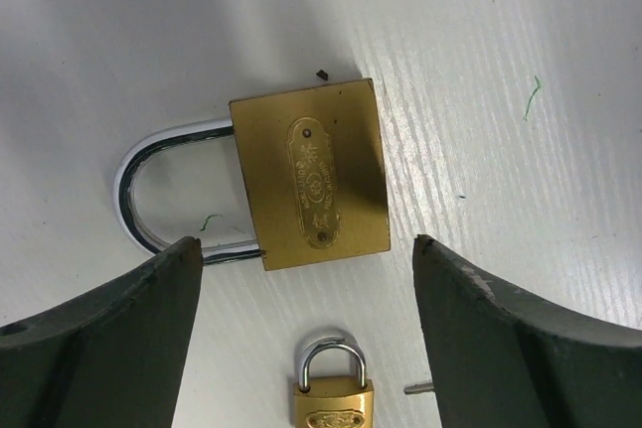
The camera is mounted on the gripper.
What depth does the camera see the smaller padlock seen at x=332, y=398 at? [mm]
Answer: 193 millimeters
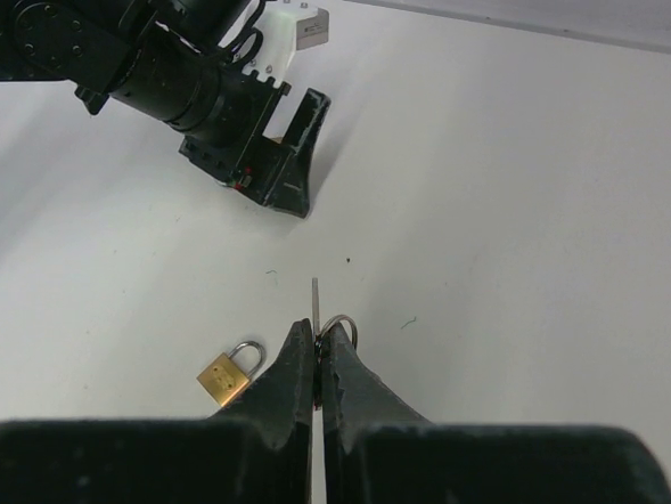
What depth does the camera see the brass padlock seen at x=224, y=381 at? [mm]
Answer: 408 millimeters
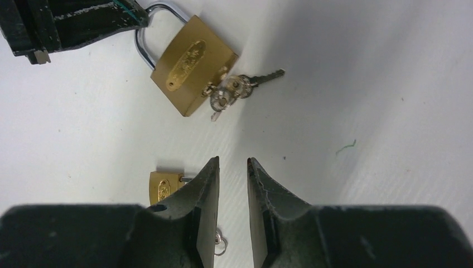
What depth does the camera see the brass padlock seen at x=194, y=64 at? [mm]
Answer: 192 millimeters
